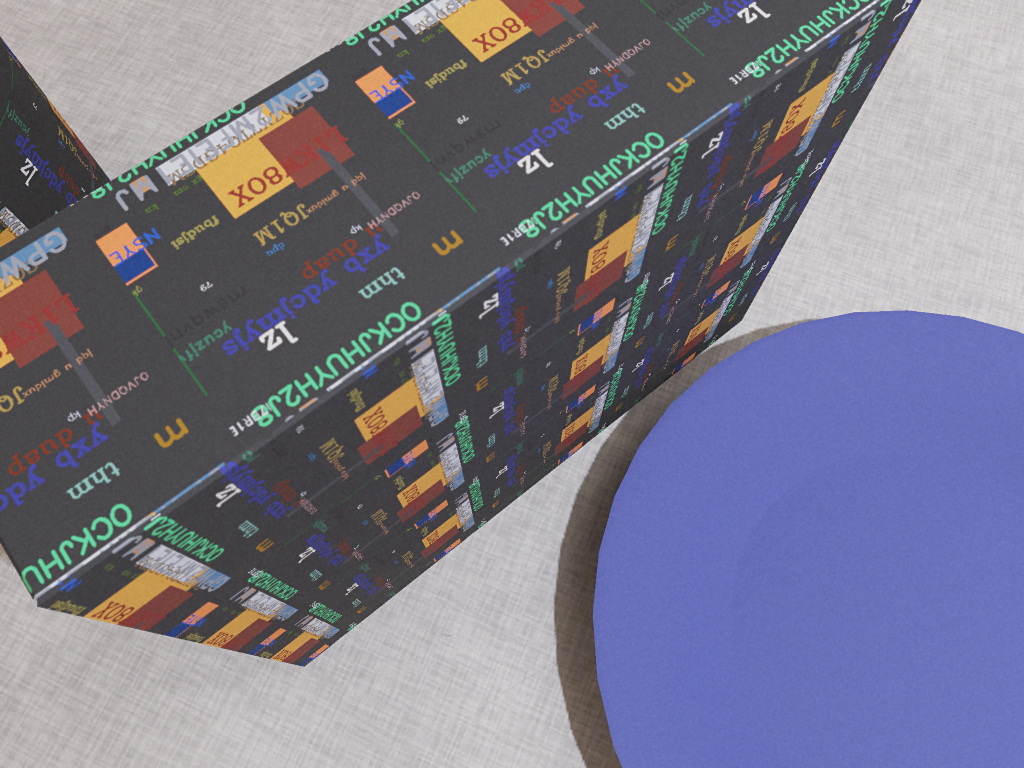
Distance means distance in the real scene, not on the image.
Please give distance of the point at (892, 213) from the point at (987, 629).
~0.162 m.
Quick one: the point at (558, 299) or the point at (873, 590), which is farther out from the camera?
The point at (873, 590).
Which one is deeper in the image, the point at (997, 609) or the point at (479, 365)?
The point at (997, 609).
Give me the range from the camera to the point at (709, 577).
~0.280 m.
